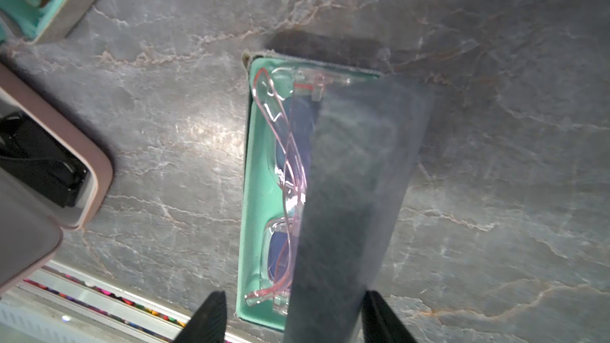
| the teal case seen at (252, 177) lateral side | left |
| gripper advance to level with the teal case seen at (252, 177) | 5.4 cm |
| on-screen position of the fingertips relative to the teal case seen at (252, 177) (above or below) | below |
